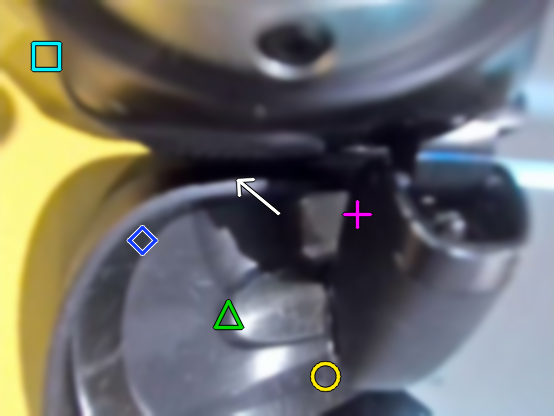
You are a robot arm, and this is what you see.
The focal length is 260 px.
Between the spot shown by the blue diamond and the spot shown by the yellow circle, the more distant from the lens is the spot shown by the yellow circle.
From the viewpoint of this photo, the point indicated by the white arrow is 7 cm away.
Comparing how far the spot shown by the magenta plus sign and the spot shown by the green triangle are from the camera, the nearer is the spot shown by the magenta plus sign.
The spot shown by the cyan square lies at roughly 6 cm from the camera.
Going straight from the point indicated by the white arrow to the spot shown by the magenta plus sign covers 3 cm.
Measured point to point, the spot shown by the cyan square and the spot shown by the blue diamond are 5 cm apart.
